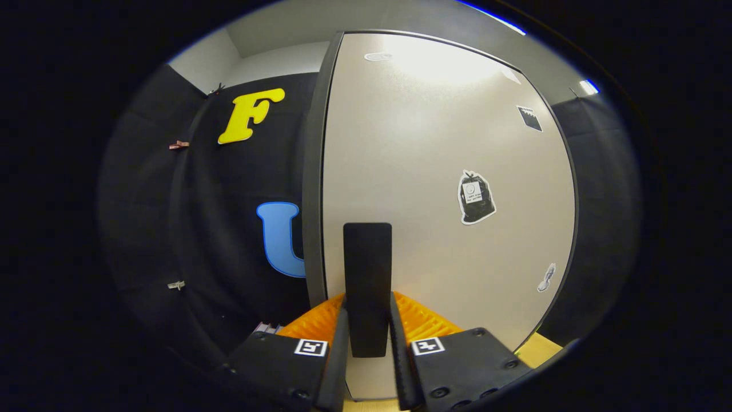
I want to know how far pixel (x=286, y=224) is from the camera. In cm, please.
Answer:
Maybe 52.1 centimeters.
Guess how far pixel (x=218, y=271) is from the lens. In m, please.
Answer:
It's roughly 0.464 meters from the lens.
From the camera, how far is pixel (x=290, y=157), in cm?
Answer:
That's 52.9 centimeters.
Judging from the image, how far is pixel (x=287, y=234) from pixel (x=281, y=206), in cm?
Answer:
Estimated: 9.9 centimeters.
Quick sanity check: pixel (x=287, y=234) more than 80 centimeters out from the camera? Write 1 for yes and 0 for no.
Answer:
0
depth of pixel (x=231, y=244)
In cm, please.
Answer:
About 48.7 centimeters.
